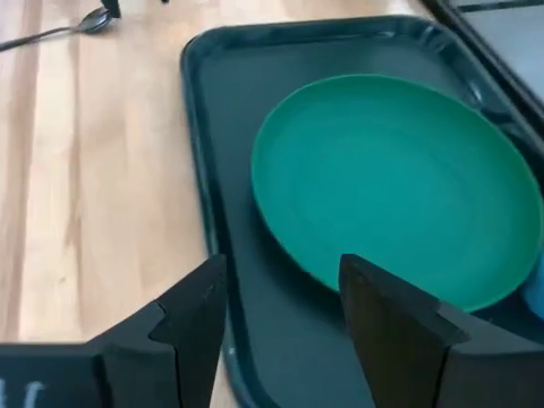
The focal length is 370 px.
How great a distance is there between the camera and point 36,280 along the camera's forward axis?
279 millimetres

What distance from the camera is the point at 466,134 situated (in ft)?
1.25

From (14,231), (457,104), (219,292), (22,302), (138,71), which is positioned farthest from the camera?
(138,71)

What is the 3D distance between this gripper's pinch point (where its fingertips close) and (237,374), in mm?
165

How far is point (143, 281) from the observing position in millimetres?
288

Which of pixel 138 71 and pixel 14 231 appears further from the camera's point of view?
pixel 138 71

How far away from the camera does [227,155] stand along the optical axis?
0.36 m

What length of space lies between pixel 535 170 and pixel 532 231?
0.11m

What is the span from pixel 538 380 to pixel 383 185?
0.33 metres

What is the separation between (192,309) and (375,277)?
45 mm

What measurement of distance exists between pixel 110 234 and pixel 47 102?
0.19 metres

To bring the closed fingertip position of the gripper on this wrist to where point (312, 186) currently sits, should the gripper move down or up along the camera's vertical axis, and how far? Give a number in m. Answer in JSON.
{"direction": "up", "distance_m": 0.036}

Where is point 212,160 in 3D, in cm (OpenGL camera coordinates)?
(-5.8, 4.2, -35.4)

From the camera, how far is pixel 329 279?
0.28 metres

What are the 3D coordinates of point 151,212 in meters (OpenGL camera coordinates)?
(-0.109, -0.008, -0.323)

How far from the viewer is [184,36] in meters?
0.46

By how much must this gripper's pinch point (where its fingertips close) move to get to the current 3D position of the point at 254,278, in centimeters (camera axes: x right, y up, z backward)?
(-1.8, -4.1, -18.9)

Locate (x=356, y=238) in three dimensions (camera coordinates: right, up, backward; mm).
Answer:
(72, -30, -322)

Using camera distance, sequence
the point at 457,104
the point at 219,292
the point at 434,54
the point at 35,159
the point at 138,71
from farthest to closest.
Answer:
1. the point at 434,54
2. the point at 138,71
3. the point at 457,104
4. the point at 35,159
5. the point at 219,292

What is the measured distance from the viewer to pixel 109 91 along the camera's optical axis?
39.8 cm

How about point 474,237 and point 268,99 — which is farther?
point 268,99

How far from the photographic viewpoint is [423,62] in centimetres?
47.6

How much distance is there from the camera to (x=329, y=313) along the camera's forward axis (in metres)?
0.29

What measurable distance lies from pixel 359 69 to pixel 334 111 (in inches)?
4.27

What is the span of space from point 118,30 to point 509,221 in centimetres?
48.4

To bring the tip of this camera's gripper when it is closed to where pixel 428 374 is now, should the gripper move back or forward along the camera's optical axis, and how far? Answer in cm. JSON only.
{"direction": "back", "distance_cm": 4.5}

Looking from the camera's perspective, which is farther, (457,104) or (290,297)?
(457,104)
